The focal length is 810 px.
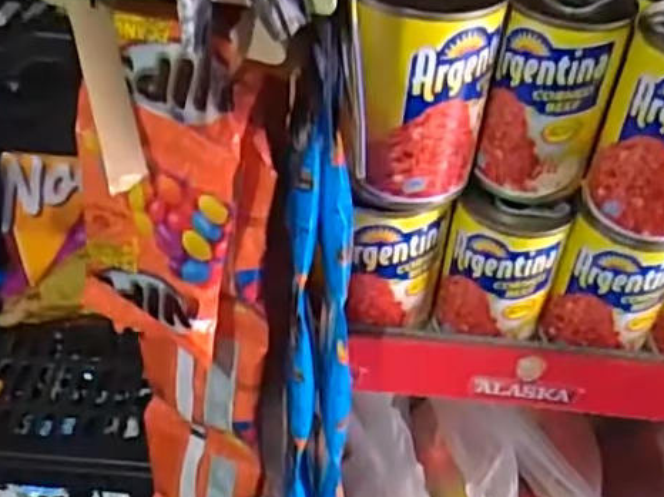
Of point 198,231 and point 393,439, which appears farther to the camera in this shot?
point 393,439

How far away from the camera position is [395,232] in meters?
0.353

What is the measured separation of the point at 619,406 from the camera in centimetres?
39.4

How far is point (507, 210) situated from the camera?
361mm

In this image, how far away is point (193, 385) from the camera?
1.138ft

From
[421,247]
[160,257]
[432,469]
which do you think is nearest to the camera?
[160,257]

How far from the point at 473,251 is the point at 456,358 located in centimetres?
5.9

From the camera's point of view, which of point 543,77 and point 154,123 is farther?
point 543,77

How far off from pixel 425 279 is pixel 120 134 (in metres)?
0.175

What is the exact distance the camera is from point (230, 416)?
0.347m

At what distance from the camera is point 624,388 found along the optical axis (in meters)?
0.388

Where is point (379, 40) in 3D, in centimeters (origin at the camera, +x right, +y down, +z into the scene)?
(1.8, -7.8, 30.4)

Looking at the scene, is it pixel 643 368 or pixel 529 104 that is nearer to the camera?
pixel 529 104

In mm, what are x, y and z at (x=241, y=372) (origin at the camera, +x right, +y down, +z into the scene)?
(-37, 51, 331)

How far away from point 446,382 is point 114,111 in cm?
21.9

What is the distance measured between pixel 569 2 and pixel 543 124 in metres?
0.049

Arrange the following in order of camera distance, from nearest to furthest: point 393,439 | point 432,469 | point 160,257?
1. point 160,257
2. point 393,439
3. point 432,469

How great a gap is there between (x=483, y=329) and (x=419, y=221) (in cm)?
6.9

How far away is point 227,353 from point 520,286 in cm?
13.6

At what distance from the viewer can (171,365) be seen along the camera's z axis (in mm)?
346

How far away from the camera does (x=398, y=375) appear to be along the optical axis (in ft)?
1.300

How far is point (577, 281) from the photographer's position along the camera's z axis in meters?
0.371

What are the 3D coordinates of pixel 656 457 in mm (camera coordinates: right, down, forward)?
(335, 217, 825)
